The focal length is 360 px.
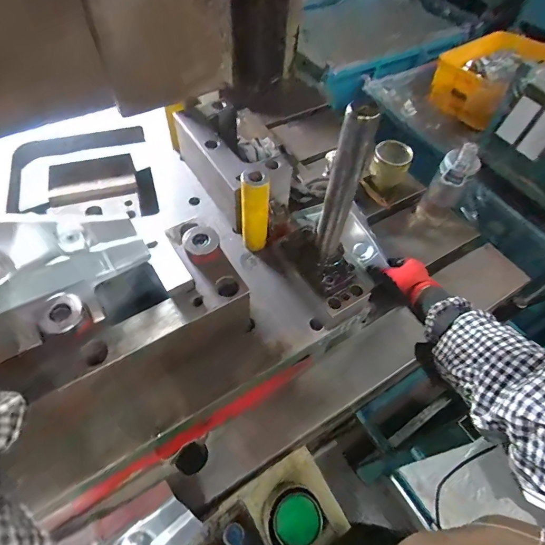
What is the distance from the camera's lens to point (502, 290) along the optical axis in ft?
2.74

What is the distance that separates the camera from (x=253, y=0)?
0.41 metres

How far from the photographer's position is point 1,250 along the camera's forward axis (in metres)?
0.36

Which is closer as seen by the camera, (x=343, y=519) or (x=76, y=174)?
(x=343, y=519)

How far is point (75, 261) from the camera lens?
40.1 cm

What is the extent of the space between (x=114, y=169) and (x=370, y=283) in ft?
1.97

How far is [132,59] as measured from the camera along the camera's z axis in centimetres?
22.6

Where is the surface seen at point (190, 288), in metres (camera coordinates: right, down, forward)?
(-0.097, 0.018, 0.432)

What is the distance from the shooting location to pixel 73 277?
1.302 ft

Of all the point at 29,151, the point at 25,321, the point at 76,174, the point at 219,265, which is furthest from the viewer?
the point at 76,174

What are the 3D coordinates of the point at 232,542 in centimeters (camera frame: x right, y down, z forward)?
(-5.6, 37.3, 50.3)

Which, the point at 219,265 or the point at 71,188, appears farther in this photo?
the point at 71,188

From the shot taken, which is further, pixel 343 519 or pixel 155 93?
pixel 343 519

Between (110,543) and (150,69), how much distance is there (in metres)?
0.53

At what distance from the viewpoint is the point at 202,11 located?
0.22m

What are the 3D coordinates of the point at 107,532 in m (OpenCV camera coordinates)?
(-0.206, 0.325, 0.452)

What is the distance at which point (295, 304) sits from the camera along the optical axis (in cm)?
54.5

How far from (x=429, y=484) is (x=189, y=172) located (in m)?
0.93

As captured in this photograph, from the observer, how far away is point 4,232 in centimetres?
36.1

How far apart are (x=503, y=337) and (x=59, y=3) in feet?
1.55

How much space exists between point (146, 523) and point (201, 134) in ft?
1.84

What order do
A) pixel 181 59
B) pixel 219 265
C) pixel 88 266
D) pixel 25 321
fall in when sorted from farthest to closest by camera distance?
1. pixel 219 265
2. pixel 88 266
3. pixel 25 321
4. pixel 181 59

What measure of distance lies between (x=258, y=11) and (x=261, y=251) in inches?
12.46
